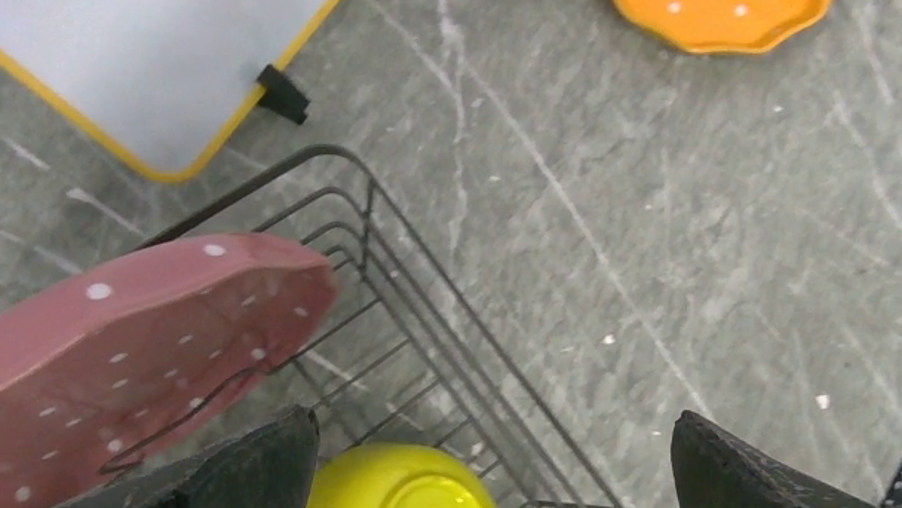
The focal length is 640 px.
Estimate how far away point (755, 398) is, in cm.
43.7
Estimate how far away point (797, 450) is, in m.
0.438
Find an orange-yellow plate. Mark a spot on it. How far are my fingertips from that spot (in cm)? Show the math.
Where the fingertips would meet: at (491, 419), depth ≈ 14.9 cm
Orange-yellow plate: at (709, 17), depth ≈ 46.3 cm
Ahead = object depth − fingertip depth = 46.3 − 14.9 = 31.4 cm
Right of the fingertips ≈ 14.6 cm
Down from the fingertips ≈ -25.5 cm
Distance = √(ahead² + right² + down²) = √(31.4² + 14.6² + (-25.5)²) = 43.0 cm
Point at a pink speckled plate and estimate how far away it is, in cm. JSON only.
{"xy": [63, 388], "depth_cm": 20.4}
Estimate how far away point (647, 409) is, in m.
0.423
